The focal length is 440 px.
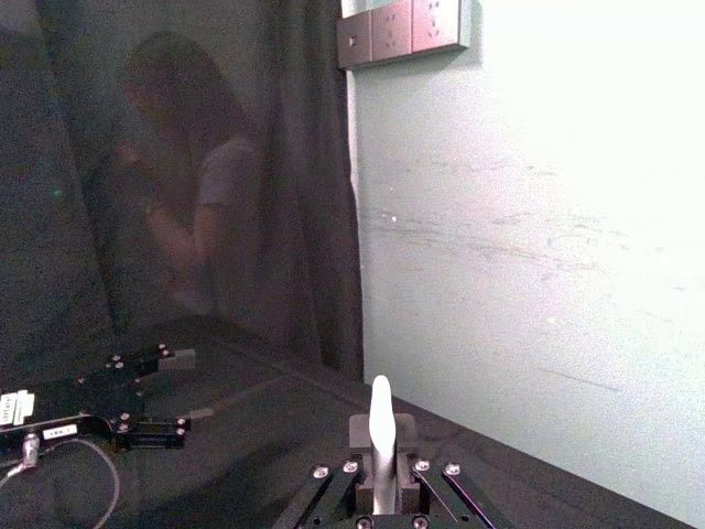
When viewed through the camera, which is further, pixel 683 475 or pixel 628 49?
pixel 683 475

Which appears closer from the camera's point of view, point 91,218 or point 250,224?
point 91,218

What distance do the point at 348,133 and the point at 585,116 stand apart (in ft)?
1.46

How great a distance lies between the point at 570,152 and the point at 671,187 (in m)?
0.14

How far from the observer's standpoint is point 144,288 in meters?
0.81

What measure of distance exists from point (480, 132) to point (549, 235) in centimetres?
20.4

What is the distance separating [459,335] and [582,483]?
436 mm

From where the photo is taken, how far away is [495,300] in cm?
77.2

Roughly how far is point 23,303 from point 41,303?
2.3 centimetres

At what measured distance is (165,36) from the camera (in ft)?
2.36

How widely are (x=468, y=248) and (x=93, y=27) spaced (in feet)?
2.32

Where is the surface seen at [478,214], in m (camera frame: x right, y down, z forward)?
(0.222, -0.089, 0.760)

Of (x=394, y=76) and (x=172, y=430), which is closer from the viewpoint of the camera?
(x=172, y=430)

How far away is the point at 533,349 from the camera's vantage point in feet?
2.44

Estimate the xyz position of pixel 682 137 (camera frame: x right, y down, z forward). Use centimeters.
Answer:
(42.6, -16.5, 55.3)

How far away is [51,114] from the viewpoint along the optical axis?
2.141ft

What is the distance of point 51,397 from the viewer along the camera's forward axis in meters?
0.35

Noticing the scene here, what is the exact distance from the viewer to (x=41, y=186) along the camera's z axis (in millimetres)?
668

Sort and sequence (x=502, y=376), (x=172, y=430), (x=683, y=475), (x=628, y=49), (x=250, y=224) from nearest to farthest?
(x=172, y=430), (x=628, y=49), (x=683, y=475), (x=502, y=376), (x=250, y=224)

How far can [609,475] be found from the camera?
70.3 cm

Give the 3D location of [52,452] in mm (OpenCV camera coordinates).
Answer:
(-330, 206, 473)

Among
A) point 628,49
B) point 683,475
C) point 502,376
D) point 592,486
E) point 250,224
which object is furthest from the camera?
point 250,224

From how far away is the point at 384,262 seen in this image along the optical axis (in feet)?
3.04
